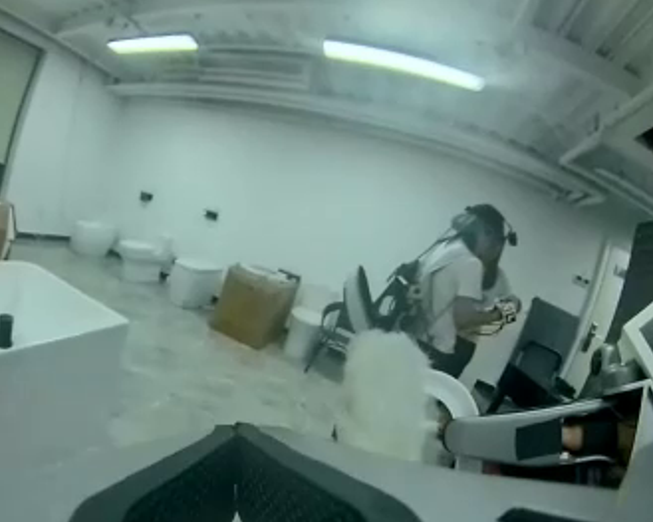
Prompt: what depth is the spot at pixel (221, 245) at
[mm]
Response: 3610 mm

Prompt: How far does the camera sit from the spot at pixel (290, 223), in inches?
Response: 139.7 in

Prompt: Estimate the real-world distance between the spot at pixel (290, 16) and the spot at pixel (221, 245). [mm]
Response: 2604 mm

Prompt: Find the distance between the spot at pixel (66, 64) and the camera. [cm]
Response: 265.4 cm

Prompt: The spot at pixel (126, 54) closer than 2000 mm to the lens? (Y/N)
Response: N

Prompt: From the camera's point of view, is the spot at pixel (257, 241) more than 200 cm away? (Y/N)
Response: Y

